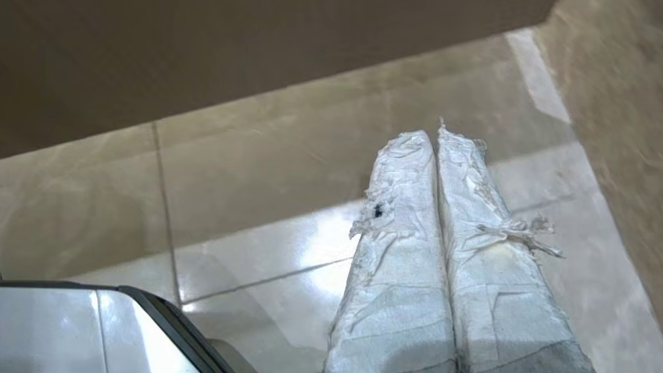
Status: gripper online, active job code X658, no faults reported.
Seen from the camera, which is farther off, point (423, 101) or point (636, 257)?

point (423, 101)

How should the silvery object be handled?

Grip it gently by its dark edge so the shiny surface doesn't get scratched.

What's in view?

Tape-wrapped gripper fingers, shiny floor tiles, a brown panel and a dark-edged silvery object.

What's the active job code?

The active job code is X658.

What is the true 3D distance from the glossy tiles at (262, 152) to point (423, 101) (mm)?

238

Quick one: point (550, 166) nearer the lens than point (118, 91)?

no

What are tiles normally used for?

Covering floors or walls.

How far away from the viewer does the glossy tiles at (262, 152) sit (mm)?

707

